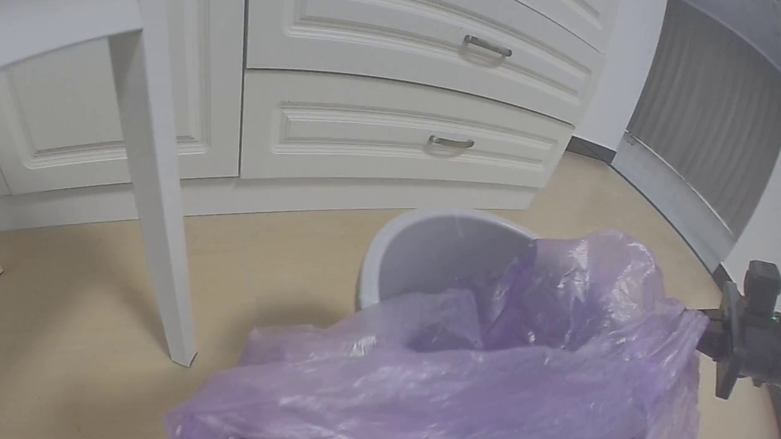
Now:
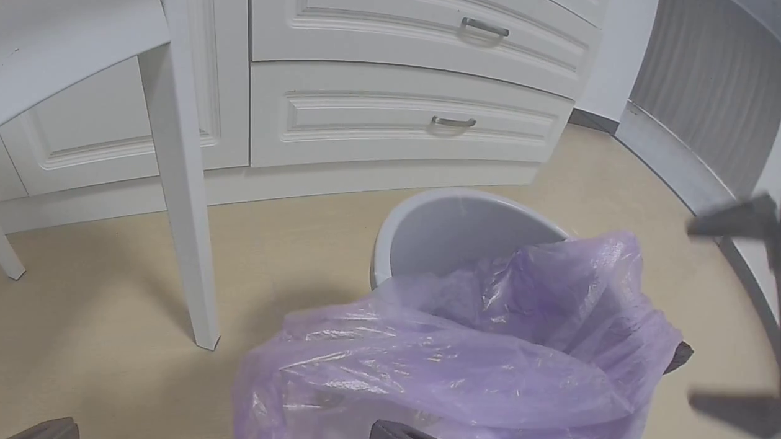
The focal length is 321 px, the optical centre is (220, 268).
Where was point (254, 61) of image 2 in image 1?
[248, 68]
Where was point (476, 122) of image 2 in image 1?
[474, 143]
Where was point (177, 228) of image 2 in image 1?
[149, 235]
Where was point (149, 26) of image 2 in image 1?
[117, 10]
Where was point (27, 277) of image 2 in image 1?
[4, 278]
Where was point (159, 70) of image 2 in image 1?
[130, 62]
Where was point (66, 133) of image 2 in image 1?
[52, 132]
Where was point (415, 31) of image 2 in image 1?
[416, 47]
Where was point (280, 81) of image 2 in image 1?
[274, 90]
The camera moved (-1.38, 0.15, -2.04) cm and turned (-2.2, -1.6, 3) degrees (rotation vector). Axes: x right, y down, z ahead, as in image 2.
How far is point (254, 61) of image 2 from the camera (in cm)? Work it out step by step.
Match in image 1: (248, 68)
Lens distortion: too large to triangulate
Depth by eye ≈ 40.9 cm
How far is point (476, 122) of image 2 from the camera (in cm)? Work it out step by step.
Match in image 1: (474, 143)
Lens distortion: too large to triangulate
Depth by eye ≈ 49.8 cm
